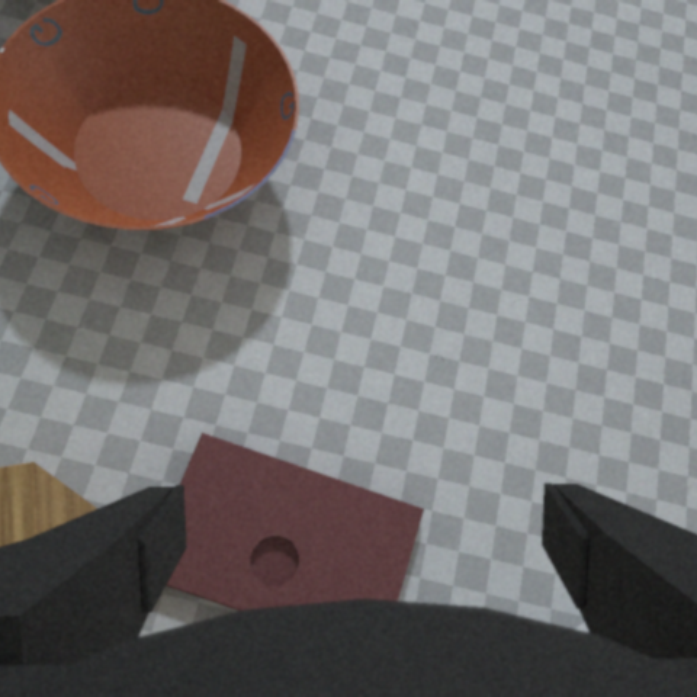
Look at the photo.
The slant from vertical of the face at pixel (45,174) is 35 degrees.
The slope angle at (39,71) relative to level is 56 degrees.
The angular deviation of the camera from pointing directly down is 22 degrees.
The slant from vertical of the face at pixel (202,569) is 90 degrees.
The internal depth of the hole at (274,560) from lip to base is 4 millimetres.
